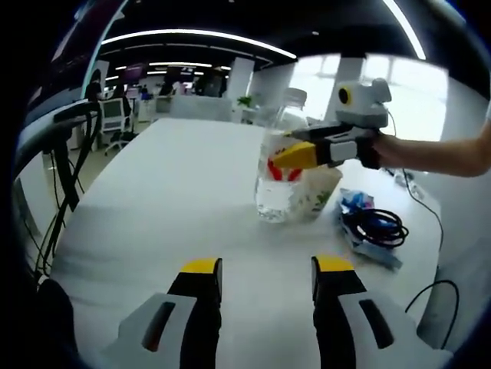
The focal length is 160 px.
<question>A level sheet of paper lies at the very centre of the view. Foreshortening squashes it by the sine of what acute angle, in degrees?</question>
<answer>28</answer>
